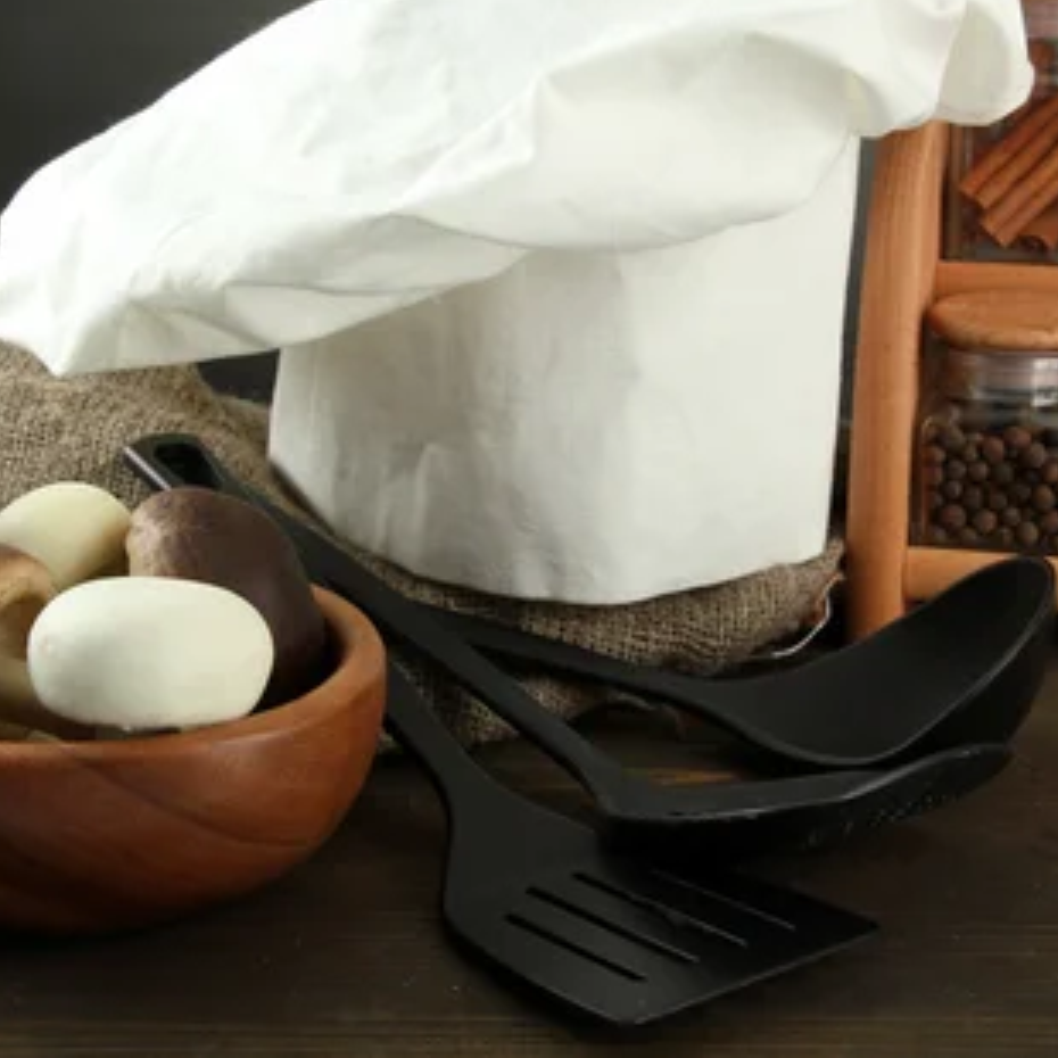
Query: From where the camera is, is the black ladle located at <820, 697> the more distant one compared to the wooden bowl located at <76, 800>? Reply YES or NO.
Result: YES
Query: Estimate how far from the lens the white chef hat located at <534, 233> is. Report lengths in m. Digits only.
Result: 1.20
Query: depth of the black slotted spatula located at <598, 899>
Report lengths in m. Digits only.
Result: 1.16
